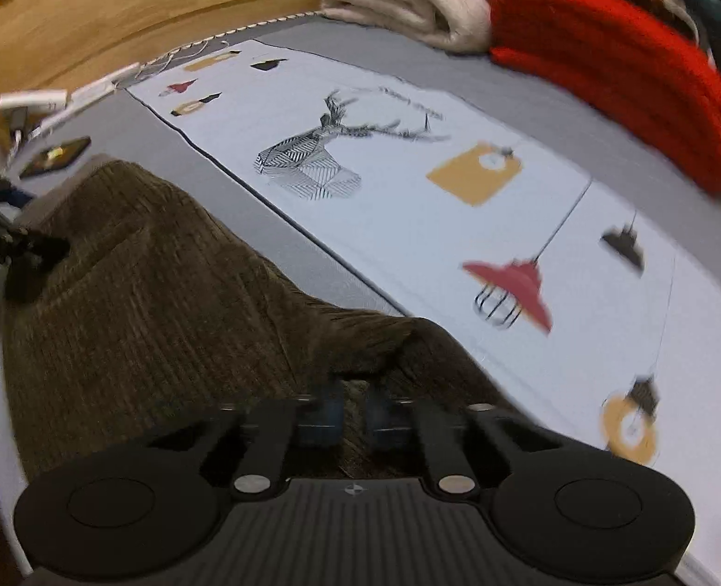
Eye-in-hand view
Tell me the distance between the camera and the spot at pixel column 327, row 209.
That's 10.9 inches.
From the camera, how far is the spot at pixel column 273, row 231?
Roughly 10.3 inches from the viewpoint.
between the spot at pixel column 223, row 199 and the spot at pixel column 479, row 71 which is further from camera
It would be the spot at pixel column 479, row 71.
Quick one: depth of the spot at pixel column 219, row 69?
It's about 20.4 inches away.
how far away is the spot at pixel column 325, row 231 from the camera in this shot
Looks like 10.3 inches.
